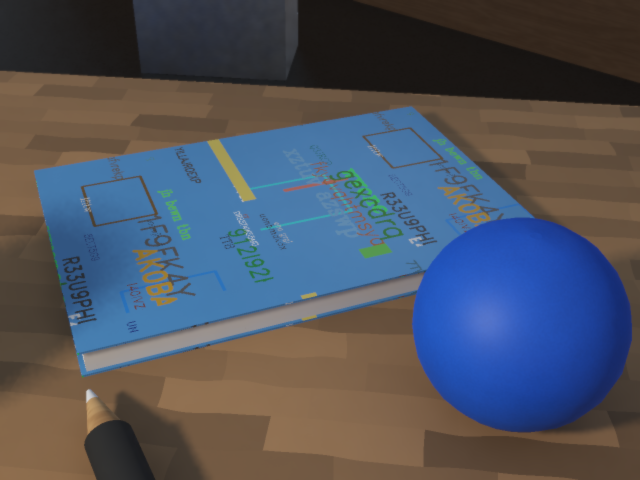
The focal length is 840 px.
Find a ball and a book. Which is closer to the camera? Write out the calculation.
Ball: pixel (522, 324), depth ≈ 24.7 cm
Book: pixel (255, 231), depth ≈ 36.7 cm
Compare the depths: 24.7 < 36.7
Closer: ball
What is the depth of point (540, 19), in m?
2.922
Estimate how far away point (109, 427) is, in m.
0.267
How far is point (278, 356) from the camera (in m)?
0.319
